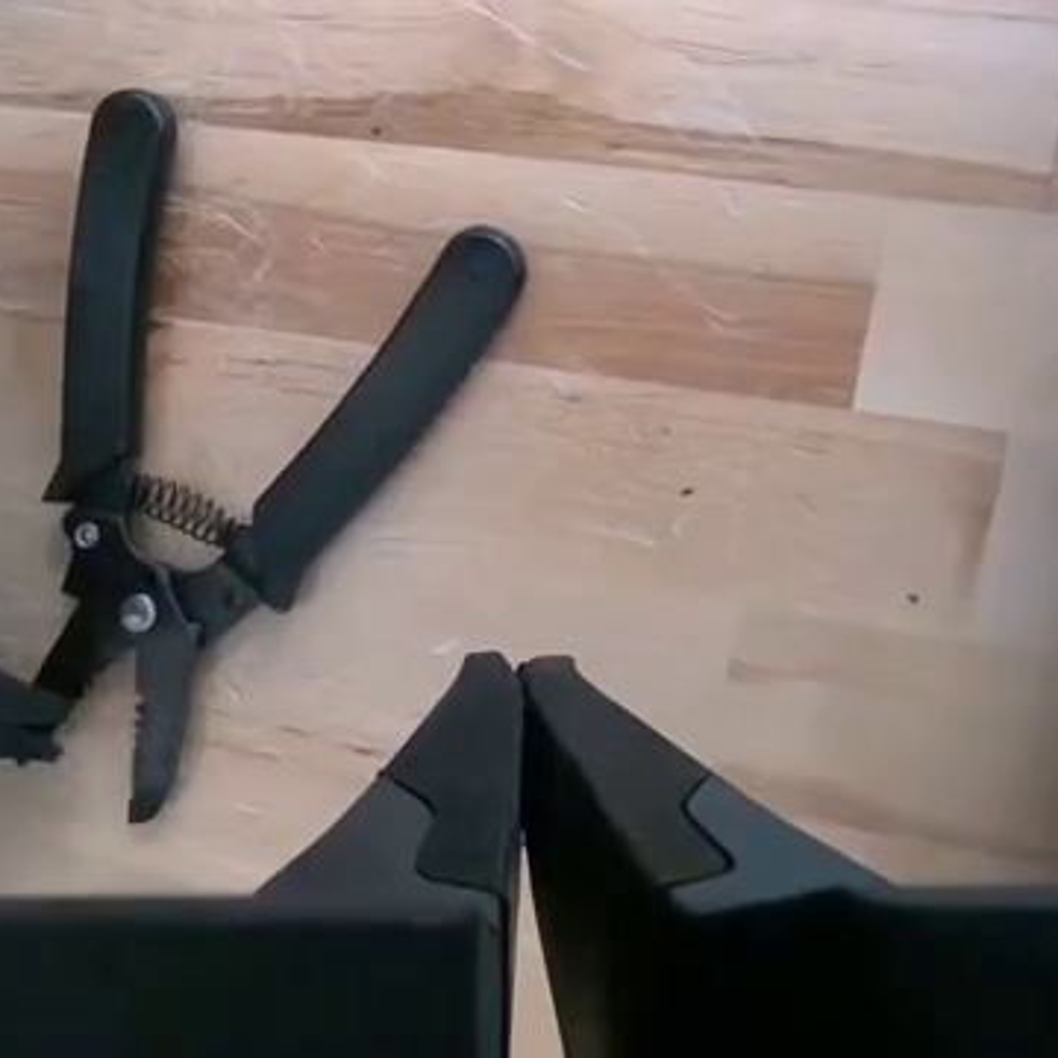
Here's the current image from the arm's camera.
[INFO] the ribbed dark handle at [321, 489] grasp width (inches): 0.7
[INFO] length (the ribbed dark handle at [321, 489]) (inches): 3.7
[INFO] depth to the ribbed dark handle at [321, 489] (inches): 8.3
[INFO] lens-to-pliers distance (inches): 8.6
